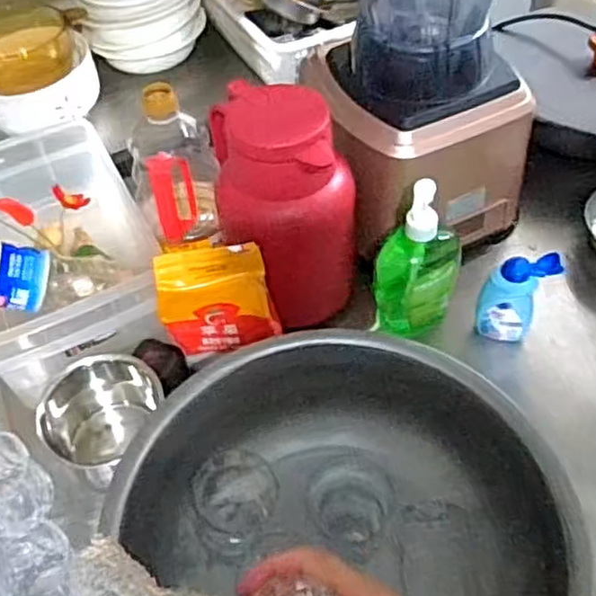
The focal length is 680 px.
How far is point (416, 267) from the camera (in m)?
0.660
